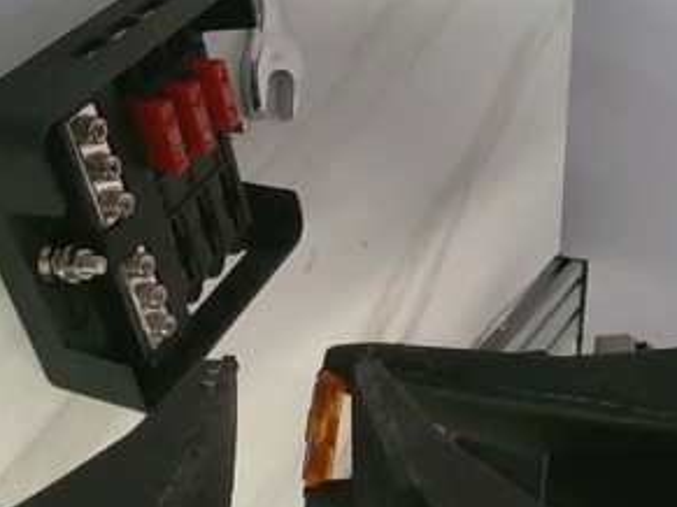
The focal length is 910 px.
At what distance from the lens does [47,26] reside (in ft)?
0.739

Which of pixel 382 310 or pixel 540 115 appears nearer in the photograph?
pixel 382 310

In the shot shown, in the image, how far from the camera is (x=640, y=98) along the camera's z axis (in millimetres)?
690

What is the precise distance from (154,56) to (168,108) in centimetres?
1.7

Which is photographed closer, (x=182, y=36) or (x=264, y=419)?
(x=182, y=36)

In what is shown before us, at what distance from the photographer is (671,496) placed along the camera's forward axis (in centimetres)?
17.5

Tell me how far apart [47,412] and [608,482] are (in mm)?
146

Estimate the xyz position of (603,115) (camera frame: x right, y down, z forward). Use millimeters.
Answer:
(201, -105, 705)

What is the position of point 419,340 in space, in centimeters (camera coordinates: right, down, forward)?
(4.3, 4.7, 49.0)

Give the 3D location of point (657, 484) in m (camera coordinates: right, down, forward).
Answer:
(0.061, 0.044, 0.176)

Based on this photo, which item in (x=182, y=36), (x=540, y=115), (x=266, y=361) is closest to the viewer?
(x=182, y=36)

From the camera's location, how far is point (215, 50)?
0.292m

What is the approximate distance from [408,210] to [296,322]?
111 millimetres

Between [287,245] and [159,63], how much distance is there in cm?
7.7

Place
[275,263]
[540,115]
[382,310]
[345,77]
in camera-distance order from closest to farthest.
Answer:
[275,263]
[345,77]
[382,310]
[540,115]

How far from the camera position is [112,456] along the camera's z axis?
0.325ft

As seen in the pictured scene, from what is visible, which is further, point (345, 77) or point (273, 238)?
point (345, 77)

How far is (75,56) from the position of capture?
214 millimetres

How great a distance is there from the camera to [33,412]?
23.8 cm

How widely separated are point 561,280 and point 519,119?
18.6 cm

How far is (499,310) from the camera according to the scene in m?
0.613

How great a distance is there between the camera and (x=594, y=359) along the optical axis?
0.160m
